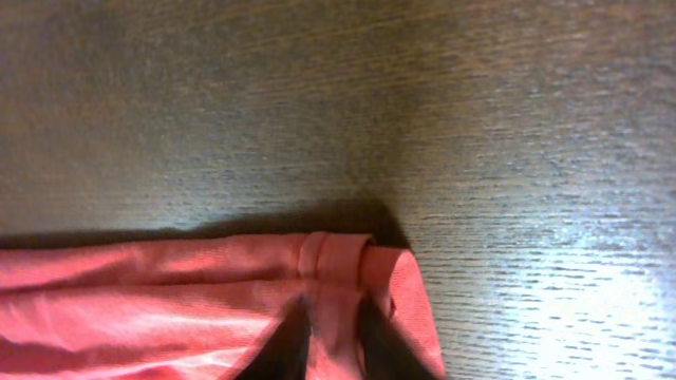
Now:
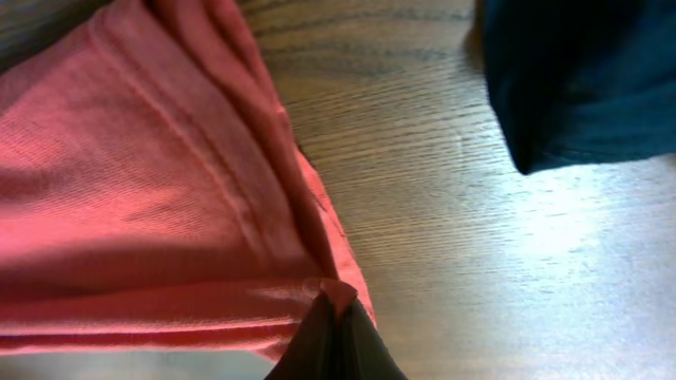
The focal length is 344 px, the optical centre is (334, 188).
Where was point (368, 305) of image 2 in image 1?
out of view
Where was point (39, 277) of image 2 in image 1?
out of view
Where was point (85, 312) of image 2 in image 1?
out of view
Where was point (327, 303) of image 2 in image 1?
on the gripper
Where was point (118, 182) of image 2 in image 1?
out of view
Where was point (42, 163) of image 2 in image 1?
out of view
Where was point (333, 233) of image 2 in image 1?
out of view
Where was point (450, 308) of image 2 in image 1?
out of view
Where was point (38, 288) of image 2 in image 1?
out of view
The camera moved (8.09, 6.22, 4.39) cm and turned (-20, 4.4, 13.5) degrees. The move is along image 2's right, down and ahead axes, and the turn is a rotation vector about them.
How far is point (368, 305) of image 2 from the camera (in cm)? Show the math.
Same point in image 1: out of view, so can't triangulate
Estimated depth ≈ 19.5 cm
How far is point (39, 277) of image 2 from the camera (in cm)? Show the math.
Same point in image 1: out of view, so can't triangulate
Estimated depth ≈ 17.7 cm
